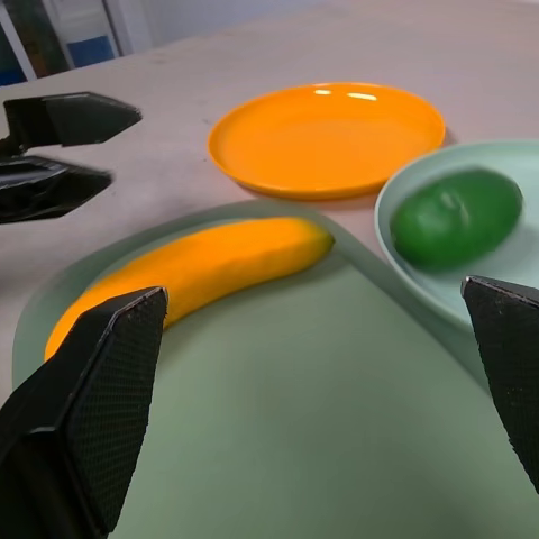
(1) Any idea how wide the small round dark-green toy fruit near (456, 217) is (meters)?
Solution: ~0.05 meters
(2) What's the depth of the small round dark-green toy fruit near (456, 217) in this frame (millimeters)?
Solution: ~235 millimeters
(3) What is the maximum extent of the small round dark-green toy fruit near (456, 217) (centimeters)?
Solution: ~7 centimeters
